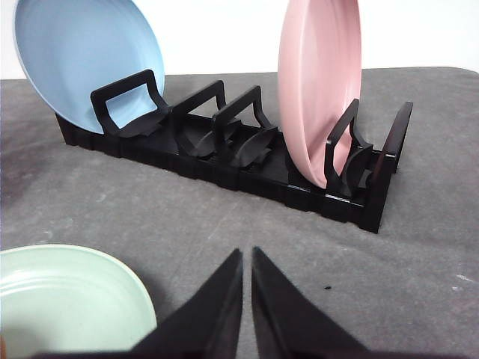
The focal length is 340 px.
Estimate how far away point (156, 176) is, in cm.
38.1
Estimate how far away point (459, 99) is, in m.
0.55
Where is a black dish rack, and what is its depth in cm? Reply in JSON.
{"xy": [247, 161], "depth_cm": 36.8}
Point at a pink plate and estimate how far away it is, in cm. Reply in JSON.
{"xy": [318, 83], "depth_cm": 34.8}
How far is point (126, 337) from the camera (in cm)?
21.5
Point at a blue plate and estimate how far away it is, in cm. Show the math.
Position in the image: (83, 60)
Edge pixels: (21, 66), (163, 66)
Size in pixels = 163 - 21 = 142 px
True size ~ 18.8 cm
Depth = focal length * true size / size in pixels = 340 * 18.8 / 142 = 45.0 cm
